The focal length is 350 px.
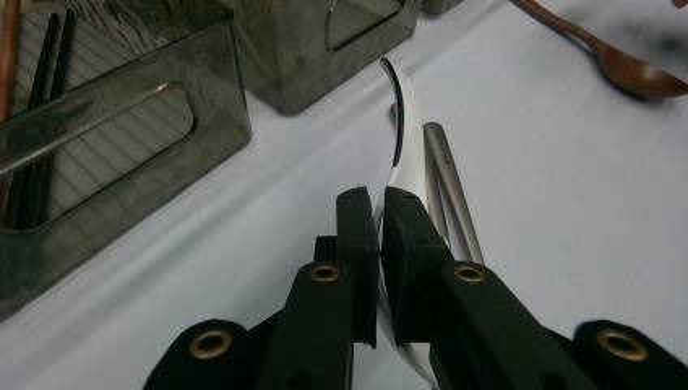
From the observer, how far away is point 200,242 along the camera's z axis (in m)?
0.171

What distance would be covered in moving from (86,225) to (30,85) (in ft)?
0.486

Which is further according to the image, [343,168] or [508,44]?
[508,44]

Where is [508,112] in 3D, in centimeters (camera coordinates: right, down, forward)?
(11.5, -5.6, 24.2)

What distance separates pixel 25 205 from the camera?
174mm

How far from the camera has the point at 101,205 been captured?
0.151 m

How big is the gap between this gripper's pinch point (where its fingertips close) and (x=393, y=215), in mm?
22

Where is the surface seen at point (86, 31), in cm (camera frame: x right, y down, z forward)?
(-19.6, -12.5, 26.8)

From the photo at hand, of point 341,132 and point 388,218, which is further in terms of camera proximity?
point 341,132

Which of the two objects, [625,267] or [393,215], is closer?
[393,215]

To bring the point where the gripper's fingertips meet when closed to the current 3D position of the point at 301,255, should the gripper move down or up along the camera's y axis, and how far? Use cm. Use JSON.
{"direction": "down", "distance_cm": 2.3}

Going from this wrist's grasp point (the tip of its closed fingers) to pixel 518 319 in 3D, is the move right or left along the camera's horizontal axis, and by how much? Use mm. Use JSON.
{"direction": "right", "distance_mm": 18}

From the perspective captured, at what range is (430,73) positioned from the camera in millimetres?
263

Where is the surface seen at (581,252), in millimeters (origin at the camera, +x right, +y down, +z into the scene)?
(124, 30, 181)

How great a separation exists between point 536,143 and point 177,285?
224 millimetres

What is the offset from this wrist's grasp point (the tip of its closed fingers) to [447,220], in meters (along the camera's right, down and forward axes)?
(0.045, 0.007, 0.073)

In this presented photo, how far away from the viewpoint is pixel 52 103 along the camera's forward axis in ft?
0.374

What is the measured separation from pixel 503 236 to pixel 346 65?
147 millimetres

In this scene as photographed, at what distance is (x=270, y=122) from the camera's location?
0.222 m

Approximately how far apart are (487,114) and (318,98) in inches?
4.56

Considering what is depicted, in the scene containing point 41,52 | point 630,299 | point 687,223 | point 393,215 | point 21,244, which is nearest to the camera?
point 393,215

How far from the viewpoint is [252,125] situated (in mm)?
220

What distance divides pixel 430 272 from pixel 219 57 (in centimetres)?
13.5

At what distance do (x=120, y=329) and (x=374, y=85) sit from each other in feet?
0.674

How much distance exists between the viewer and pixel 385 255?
0.310ft

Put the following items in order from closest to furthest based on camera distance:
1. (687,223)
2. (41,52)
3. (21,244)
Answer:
(21,244)
(687,223)
(41,52)

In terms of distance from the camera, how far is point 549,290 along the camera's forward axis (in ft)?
0.548
